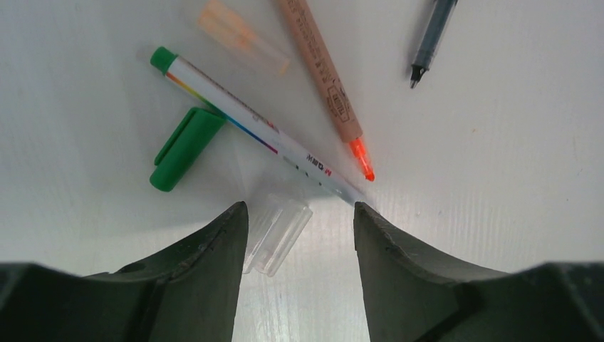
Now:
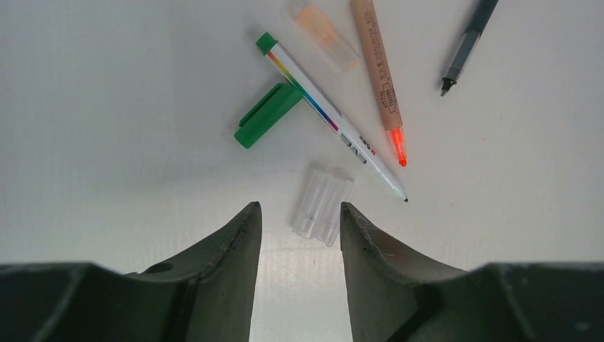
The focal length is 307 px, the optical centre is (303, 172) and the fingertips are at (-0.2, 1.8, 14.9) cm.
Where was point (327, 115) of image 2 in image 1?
[261, 137]
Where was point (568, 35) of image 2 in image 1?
out of view
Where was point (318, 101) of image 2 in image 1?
[245, 123]
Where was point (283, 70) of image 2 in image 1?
[192, 92]
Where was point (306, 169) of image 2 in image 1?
[250, 199]
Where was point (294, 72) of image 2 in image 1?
[207, 91]
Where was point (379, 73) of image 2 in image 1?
[321, 74]
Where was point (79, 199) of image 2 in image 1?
out of view
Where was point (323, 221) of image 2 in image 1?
[280, 255]
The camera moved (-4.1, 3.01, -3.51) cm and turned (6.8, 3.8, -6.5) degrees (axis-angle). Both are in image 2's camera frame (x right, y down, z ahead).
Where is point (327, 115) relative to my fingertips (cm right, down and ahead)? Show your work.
Same point in image 1: (261, 137)
Lens distortion: small
Corrected for the turn = (261, 137) rotated by (-6.8, -3.8, 6.5) degrees = (243, 168)
Disparity in x = 243 - 327 = -84 px
Pixels from centre = 243 - 303 = -60 px
Depth = (focal length × move right - pixels from centre × move ahead) / disparity = (307 × (-4.1) - (-60) × (-3.51)) / (-84) = (-1258.7 - 210.6) / (-84) = -1469.3 / (-84) = 17.5 cm
Right of the camera = (x - centre x) × depth / focal length = (327 - 303) × 17.5 / 307 = 1.4 cm
Down from the camera = (y - centre y) × depth / focal length = (115 - 172) × 17.5 / 307 = -3.2 cm
Offset = (right, down, depth) - fingertips = (1.4, -3.2, 17.5) - (-0.2, 1.8, 14.9) = (1.6, -5.0, 2.6) cm
Is that point where the fingertips would close? no
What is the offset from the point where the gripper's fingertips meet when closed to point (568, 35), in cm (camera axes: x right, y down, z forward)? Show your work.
Same point in image 1: out of view, so can't triangulate
Estimated depth ≈ 20.9 cm
Right of the camera ≈ 18.2 cm
Down from the camera ≈ -9.4 cm
Offset = (right, down, depth) - fingertips = (18.2, -9.4, 20.9) - (-0.2, 1.8, 14.9) = (18.4, -11.2, 6.0) cm
Is that point where the fingertips would close? no
